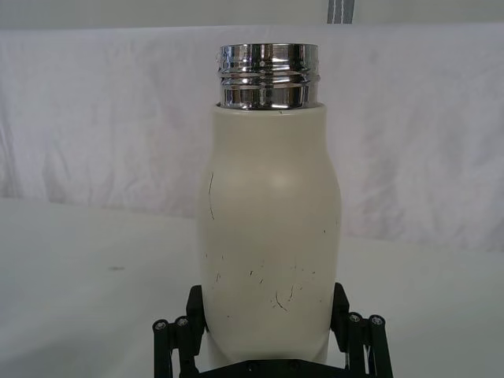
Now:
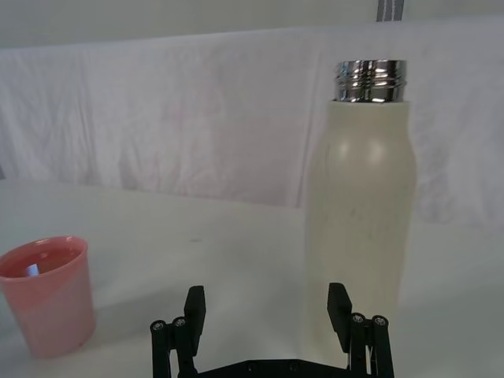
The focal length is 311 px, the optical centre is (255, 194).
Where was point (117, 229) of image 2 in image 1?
[22, 253]
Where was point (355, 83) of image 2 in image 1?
[244, 80]
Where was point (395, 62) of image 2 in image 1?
[300, 47]
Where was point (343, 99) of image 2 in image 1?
[230, 104]
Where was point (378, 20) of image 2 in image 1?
[328, 22]
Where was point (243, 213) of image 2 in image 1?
[180, 230]
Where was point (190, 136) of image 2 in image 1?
[123, 142]
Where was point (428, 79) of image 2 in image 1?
[376, 86]
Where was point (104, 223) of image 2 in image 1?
[7, 245]
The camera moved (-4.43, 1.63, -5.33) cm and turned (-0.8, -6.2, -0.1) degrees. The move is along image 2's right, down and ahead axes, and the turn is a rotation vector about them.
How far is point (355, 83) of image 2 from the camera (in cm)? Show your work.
Match in image 1: (244, 80)
Lens distortion: small
Corrected for the turn = (244, 80) rotated by (0.8, 6.2, 0.1) degrees = (278, 75)
Shift in x = 278 - 355 = -77 px
Pixels from centre = 278 - 255 = 23 px
Depth = (focal length · move right - pixels from centre · move ahead) / shift = (311 · (-4.43) - 23 · (-5.33)) / (-77) = (-1377.73 - (-122.59)) / (-77) = -1255.14 / (-77) = 16.3 cm
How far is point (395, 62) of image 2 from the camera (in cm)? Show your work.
Match in image 1: (300, 47)
Lens distortion: small
Corrected for the turn = (300, 47) rotated by (0.8, 6.2, 0.1) degrees = (336, 38)
Shift in x = 336 - 395 = -59 px
Pixels from centre = 336 - 255 = 81 px
Depth = (focal length · move right - pixels from centre · move ahead) / shift = (311 · (-4.43) - 81 · (-5.33)) / (-59) = (-1377.73 - (-431.73)) / (-59) = -946 / (-59) = 16.0 cm
